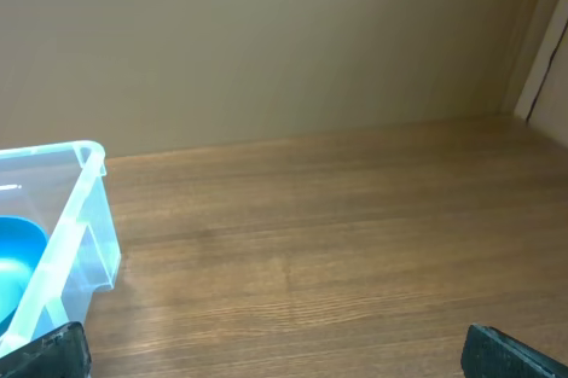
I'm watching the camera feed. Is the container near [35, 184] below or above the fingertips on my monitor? Above.
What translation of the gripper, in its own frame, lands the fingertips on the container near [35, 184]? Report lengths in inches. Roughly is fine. 11 in to the left, 3 in down and 12 in forward.
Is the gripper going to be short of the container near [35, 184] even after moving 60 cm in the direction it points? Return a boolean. False
